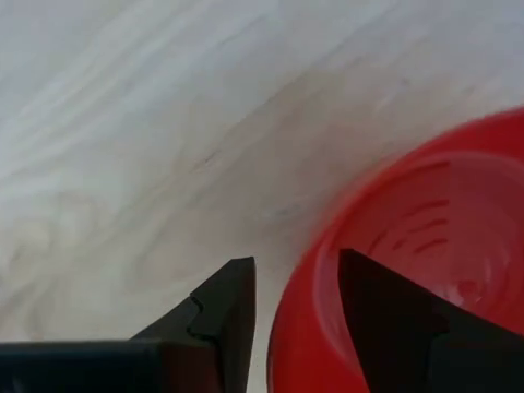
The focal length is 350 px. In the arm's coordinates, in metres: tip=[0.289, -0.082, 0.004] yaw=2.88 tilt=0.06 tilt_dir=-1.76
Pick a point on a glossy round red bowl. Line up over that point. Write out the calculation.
Glossy round red bowl: at (479, 216)
Spot straight below the gripper: (291, 250)
Offset right in the image ≈ 0.056 m
Offset up in the image ≈ 0.014 m
Image right, in the arm's axes = (cos(yaw), sin(yaw)) = (cos(2.88), sin(2.88)) = (-0.966, 0.259)
Image up, in the arm's axes = (-sin(yaw), cos(yaw)) = (-0.259, -0.966)
Move = offset right · image right + offset up · image up = 0.056 · (-0.966, 0.259) + 0.014 · (-0.259, -0.966) = (-0.058, 0.001) m
New position = tip + move = (0.289, -0.082) + (-0.058, 0.001) = (0.231, -0.081) m
Distance to move = √((-0.058)² + 0.001²) = 0.058 m
Lined up already (within 0.02 m)? 0.058 ≥ 0.02, so no
